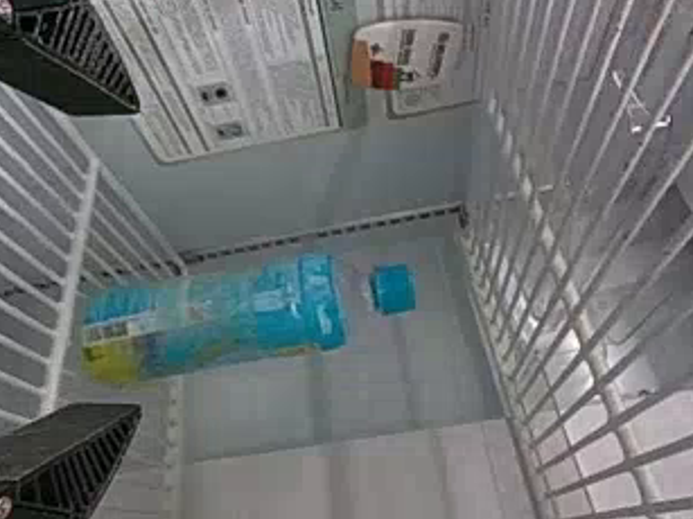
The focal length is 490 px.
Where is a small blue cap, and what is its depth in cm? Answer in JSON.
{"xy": [396, 289], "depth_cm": 29.0}
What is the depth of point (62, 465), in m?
0.128
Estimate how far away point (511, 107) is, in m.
0.285
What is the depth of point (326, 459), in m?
0.395
